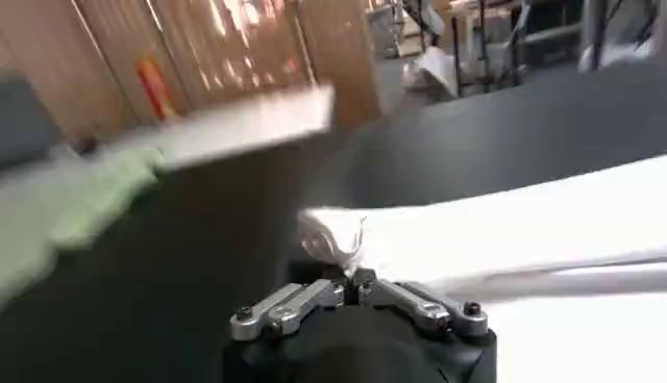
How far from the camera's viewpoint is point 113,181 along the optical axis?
2.146ft

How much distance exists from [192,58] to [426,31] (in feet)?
10.111

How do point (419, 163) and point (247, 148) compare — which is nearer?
point (419, 163)

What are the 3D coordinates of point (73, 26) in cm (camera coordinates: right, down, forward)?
(-97.2, -62.4, 128.9)

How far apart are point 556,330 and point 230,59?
1292mm

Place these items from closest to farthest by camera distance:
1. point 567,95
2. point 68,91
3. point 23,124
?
point 567,95 → point 23,124 → point 68,91

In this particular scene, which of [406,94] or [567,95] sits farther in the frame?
[406,94]

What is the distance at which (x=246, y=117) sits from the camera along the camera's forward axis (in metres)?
0.953

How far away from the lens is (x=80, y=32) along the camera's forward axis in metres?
1.303

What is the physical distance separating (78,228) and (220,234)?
261 mm

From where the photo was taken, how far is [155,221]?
47.0 centimetres

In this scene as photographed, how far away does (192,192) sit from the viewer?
529mm

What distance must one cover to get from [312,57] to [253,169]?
76.3 centimetres

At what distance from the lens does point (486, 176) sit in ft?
1.167

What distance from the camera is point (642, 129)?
0.358 m

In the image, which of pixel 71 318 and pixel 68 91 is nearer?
pixel 71 318

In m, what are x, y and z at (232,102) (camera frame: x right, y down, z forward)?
(-0.351, -0.320, 1.230)

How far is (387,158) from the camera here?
0.454 meters

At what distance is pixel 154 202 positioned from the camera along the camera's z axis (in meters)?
0.534

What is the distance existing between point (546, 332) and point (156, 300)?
0.303m

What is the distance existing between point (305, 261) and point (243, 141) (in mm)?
498

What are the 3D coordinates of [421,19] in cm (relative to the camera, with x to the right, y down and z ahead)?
(93.8, -178.7, 354.3)

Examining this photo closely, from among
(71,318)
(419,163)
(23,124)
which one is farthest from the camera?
(23,124)
